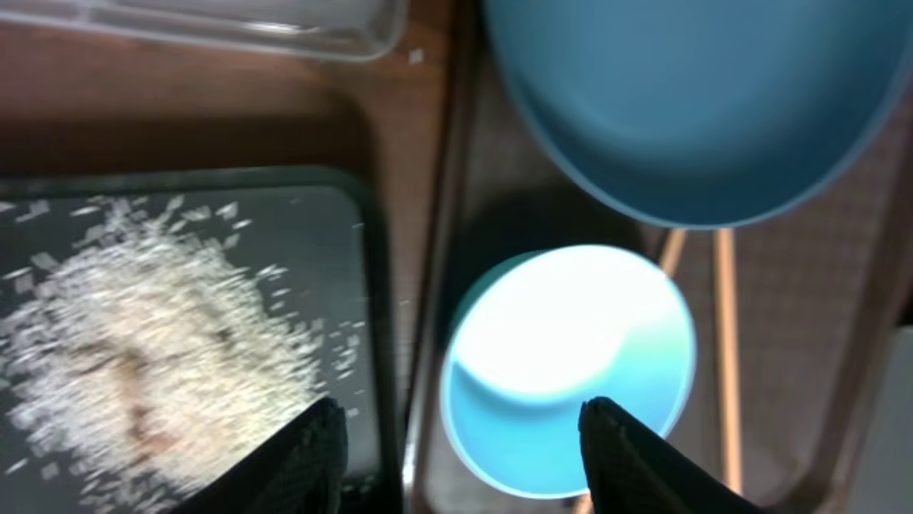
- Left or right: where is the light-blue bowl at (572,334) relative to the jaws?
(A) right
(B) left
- A
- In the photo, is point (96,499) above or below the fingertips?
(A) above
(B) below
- B
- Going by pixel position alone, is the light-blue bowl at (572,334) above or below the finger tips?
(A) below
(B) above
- B
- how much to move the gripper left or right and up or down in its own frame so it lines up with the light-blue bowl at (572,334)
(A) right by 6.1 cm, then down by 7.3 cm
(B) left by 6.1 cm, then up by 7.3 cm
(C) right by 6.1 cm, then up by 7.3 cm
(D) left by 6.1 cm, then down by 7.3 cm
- A
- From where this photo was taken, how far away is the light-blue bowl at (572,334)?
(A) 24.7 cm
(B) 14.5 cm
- A
